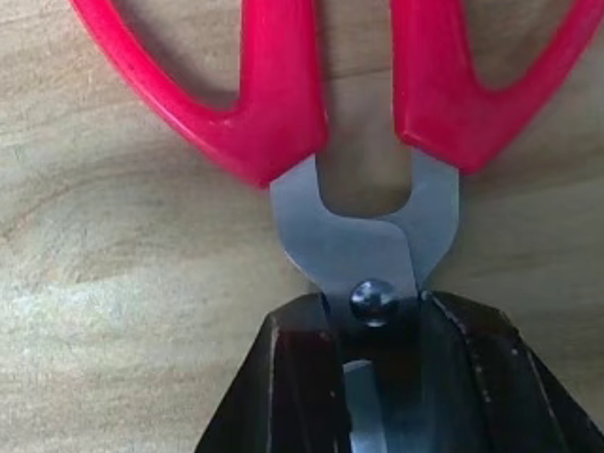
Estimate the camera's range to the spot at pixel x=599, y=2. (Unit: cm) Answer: 10.6
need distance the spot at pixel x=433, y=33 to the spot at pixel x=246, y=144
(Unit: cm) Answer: 3.0
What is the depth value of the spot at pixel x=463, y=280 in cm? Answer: 11.0
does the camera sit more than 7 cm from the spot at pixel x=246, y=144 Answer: Yes.
